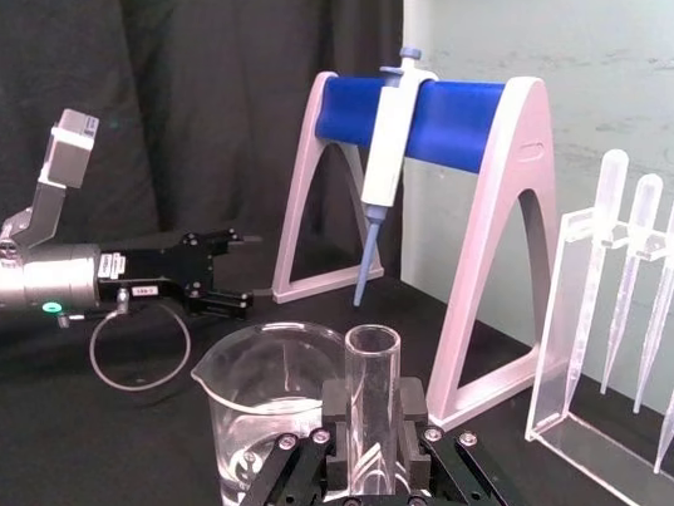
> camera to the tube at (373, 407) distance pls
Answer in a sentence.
Its depth is about 14.2 centimeters.
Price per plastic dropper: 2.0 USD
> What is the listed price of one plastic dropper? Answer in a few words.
2.0 USD
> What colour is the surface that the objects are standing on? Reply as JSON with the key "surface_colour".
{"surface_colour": "black"}
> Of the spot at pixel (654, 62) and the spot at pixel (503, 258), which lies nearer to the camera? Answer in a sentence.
The spot at pixel (654, 62) is in front.
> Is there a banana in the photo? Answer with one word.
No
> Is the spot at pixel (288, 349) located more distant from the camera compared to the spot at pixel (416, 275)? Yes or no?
No.
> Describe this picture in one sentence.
A gripper holds a clear glass tube by a glass beaker, with a pipette hanging on a stand, plastic droppers in a clear rack and another robot arm in the background.
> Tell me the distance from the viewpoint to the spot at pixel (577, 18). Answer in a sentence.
Its depth is about 69.5 centimeters.
